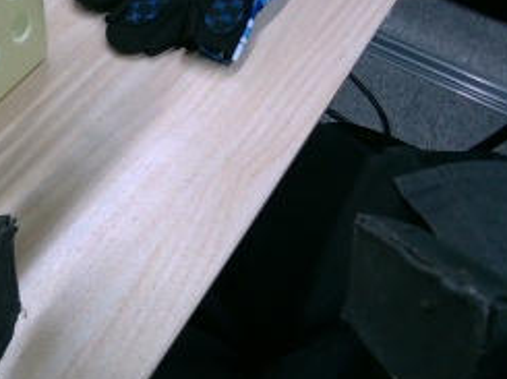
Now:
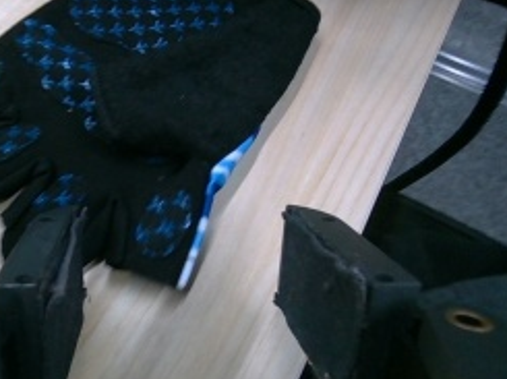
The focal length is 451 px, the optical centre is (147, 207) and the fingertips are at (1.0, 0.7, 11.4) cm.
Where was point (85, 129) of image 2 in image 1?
out of view
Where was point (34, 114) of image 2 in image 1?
out of view
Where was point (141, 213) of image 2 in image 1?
[208, 7]
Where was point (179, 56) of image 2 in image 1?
out of view
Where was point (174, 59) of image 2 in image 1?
out of view
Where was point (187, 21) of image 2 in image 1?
out of view
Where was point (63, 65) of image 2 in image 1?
out of view
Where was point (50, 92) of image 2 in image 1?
out of view
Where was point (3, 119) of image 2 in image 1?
out of view
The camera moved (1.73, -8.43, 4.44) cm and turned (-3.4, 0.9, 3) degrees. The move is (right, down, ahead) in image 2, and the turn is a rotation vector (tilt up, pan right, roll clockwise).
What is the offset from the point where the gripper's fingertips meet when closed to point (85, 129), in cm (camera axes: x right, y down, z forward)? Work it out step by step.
In image 1: out of view, so can't triangulate
Estimated depth ≈ 13.2 cm
Right of the camera = (x - centre x) * depth / focal length = (85 - 147) * 13.2 / 451 = -1.8 cm
Down from the camera = (y - centre y) * depth / focal length = (129 - 207) * 13.2 / 451 = -2.3 cm
Offset = (right, down, depth) - fingertips = (-1.8, -2.3, 13.2) - (1.0, 0.7, 11.4) = (-2.8, -3.0, 1.8) cm
Between the fingers? no
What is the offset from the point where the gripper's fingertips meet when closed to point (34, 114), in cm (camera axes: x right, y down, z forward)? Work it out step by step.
In image 1: out of view, so can't triangulate
Estimated depth ≈ 13.4 cm
Right of the camera = (x - centre x) * depth / focal length = (34 - 147) * 13.4 / 451 = -3.4 cm
Down from the camera = (y - centre y) * depth / focal length = (114 - 207) * 13.4 / 451 = -2.8 cm
Offset = (right, down, depth) - fingertips = (-3.4, -2.8, 13.4) - (1.0, 0.7, 11.4) = (-4.4, -3.5, 2.0) cm
Between the fingers? no
